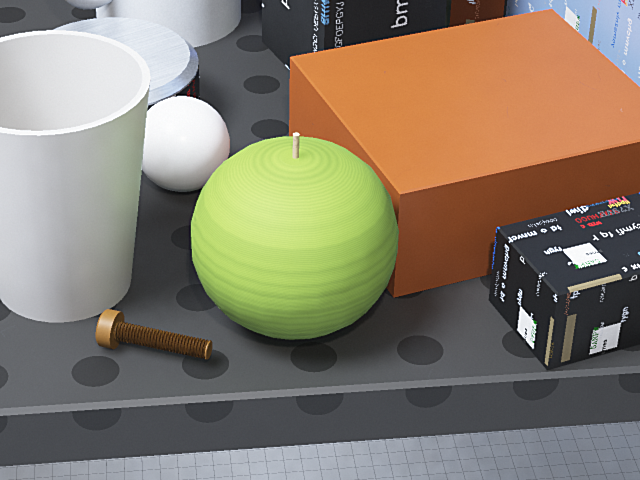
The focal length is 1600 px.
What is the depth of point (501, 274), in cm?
64.8
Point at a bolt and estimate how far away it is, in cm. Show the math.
Location: (147, 337)
Endpoints: (97, 326), (211, 351)
Span in pixels = sqrt((211 - 97)^2 + (351 - 326)^2) = 117 px
Real span ≈ 4.6 cm
Distance = focal length * real span / span in pixels = 1600 * 4.6 / 117 = 62.9 cm
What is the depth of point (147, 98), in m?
0.613
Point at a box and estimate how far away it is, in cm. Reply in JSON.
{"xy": [474, 132], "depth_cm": 67.2}
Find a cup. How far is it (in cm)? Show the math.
Location: (69, 171)
Endpoints: (75, 32), (75, 320)
Span in pixels = 320 - 32 = 288 px
Real span ≈ 11.6 cm
Distance = focal length * real span / span in pixels = 1600 * 11.6 / 288 = 64.4 cm
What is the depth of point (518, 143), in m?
0.665
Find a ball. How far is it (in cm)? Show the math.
Location: (183, 143)
Endpoints: (182, 191), (191, 98)
Span in pixels = sqrt((191 - 182)^2 + (191 - 98)^2) = 93 px
Real span ≈ 4.1 cm
Distance = focal length * real span / span in pixels = 1600 * 4.1 / 93 = 70.5 cm
